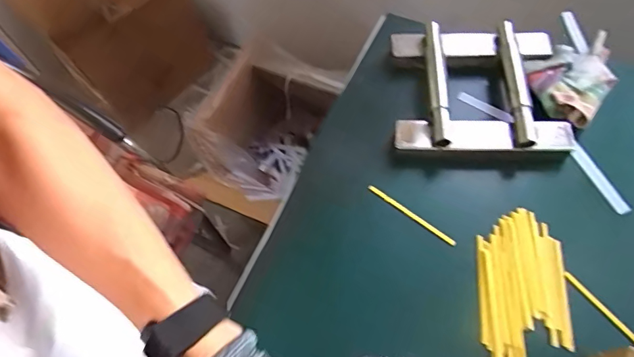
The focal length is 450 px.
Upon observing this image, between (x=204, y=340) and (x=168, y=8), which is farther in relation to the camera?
(x=168, y=8)

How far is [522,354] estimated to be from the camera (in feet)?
1.369

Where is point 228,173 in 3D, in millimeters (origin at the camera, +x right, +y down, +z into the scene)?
(-199, -11, 1012)

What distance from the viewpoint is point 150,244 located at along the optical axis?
300 millimetres

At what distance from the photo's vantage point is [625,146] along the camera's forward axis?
61.1 cm

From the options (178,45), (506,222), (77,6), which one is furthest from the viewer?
(77,6)

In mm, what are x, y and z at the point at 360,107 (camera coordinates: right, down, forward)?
(54, -90, 567)

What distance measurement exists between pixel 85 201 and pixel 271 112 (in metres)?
0.910

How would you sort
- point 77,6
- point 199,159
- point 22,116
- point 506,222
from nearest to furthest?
point 22,116
point 506,222
point 199,159
point 77,6

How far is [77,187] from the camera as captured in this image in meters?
0.286

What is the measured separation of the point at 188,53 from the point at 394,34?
785 millimetres

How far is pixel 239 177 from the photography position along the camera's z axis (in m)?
1.028

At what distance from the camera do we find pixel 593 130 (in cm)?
61.5

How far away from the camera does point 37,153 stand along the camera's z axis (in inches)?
10.81

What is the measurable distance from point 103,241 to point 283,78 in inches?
31.84

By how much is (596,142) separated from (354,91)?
1.139 feet

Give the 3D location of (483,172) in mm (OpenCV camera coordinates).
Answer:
(197, -7, 532)

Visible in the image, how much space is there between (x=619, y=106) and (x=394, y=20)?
1.027 feet

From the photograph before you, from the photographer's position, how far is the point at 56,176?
11.02 inches

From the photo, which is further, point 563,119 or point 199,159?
point 199,159

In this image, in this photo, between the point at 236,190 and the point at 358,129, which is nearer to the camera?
the point at 358,129

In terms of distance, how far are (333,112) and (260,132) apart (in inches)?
25.72

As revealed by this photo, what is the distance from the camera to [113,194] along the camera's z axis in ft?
0.990
